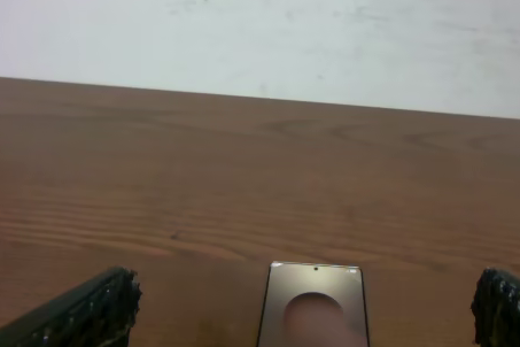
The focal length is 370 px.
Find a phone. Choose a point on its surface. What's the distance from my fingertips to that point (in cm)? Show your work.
Where the fingertips would meet: pixel (305, 290), depth ≈ 9.5 cm
Phone: pixel (312, 333), depth ≈ 26.7 cm
Ahead = object depth - fingertip depth = 26.7 - 9.5 = 17.2 cm
Right of the fingertips ≈ 0.3 cm
Down from the fingertips ≈ 9.3 cm
Straight-line distance = √(ahead² + right² + down²) = √(17.2² + 0.3² + 9.3²) = 19.6 cm
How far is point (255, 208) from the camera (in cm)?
38.1
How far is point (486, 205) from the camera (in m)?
0.418
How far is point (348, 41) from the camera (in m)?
0.583
